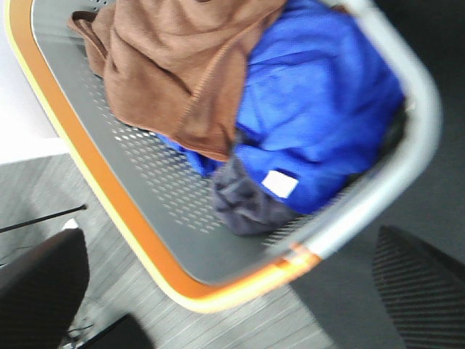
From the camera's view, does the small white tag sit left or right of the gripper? right
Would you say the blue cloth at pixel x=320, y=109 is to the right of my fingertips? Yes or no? yes
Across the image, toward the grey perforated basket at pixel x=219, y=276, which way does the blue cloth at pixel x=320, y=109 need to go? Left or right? left
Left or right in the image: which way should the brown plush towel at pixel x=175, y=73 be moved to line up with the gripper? right
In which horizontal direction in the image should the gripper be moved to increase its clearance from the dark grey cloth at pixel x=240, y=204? left
